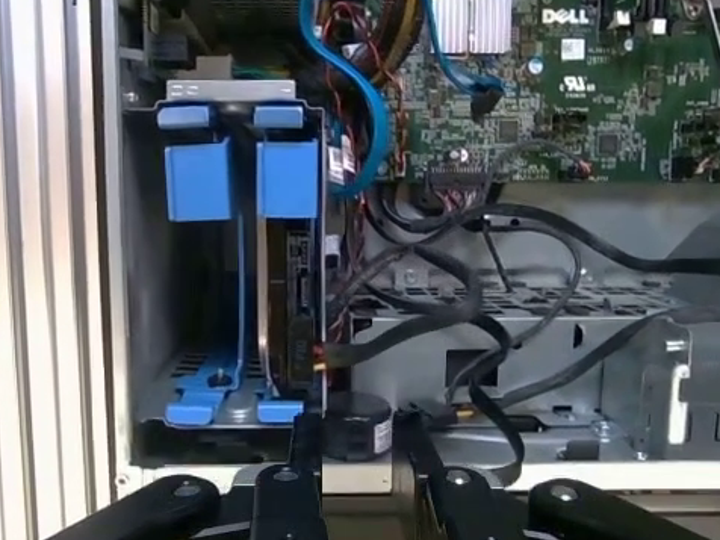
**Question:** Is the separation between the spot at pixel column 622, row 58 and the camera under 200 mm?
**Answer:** no

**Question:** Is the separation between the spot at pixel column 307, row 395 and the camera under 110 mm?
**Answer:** no

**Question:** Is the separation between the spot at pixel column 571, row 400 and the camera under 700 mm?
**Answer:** yes

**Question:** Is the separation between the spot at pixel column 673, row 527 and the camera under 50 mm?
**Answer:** no

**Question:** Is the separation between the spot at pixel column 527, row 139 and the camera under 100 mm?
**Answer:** no

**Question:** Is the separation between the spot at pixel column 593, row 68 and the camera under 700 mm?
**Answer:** yes

